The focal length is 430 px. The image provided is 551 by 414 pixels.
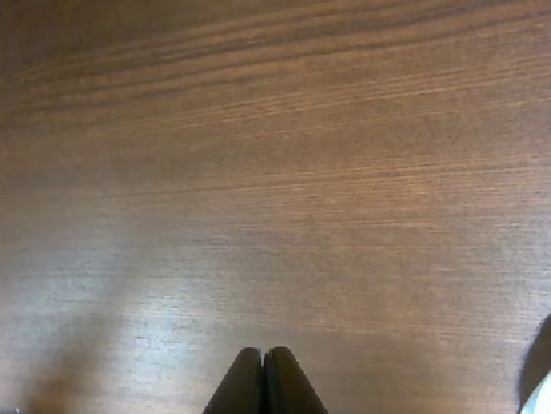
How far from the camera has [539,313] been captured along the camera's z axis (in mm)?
256

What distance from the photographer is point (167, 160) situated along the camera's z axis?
310mm

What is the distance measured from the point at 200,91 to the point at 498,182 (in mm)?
189

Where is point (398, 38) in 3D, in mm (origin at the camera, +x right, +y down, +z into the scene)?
(67, -93, 240)

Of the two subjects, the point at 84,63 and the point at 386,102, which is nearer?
the point at 386,102

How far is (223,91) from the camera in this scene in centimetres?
28.1

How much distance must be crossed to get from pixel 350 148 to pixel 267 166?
55 millimetres

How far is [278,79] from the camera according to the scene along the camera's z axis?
0.268 metres

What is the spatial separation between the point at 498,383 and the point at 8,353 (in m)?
0.450

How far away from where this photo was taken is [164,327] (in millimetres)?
356

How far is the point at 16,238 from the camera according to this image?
1.261 ft

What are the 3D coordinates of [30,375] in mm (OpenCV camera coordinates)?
(-254, 174, 437)

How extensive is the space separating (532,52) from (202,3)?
19.0cm

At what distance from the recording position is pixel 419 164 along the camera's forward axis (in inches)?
10.01

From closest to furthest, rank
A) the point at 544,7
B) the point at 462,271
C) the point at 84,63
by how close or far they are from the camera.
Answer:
1. the point at 544,7
2. the point at 462,271
3. the point at 84,63

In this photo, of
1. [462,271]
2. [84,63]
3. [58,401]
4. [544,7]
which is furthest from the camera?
[58,401]

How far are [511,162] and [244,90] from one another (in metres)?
0.161

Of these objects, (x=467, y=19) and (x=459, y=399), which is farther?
(x=459, y=399)

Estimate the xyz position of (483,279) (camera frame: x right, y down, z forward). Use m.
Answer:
(0.124, 0.043, 0.261)

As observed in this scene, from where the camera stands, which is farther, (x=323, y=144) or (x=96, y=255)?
(x=96, y=255)

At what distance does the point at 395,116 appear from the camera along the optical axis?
0.252 metres

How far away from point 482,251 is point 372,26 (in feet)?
0.474

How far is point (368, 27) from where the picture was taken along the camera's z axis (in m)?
0.243
